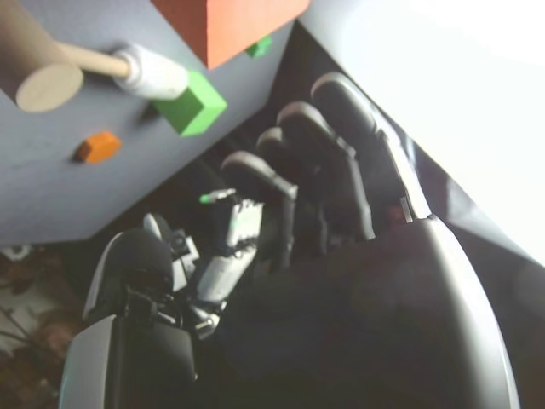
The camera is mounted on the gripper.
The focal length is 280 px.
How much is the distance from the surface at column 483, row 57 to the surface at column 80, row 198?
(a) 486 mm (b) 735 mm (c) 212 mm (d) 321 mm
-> (b) 735 mm
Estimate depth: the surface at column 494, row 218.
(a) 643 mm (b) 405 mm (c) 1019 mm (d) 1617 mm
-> (a) 643 mm
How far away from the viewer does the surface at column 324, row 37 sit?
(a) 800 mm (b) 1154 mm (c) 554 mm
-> (c) 554 mm
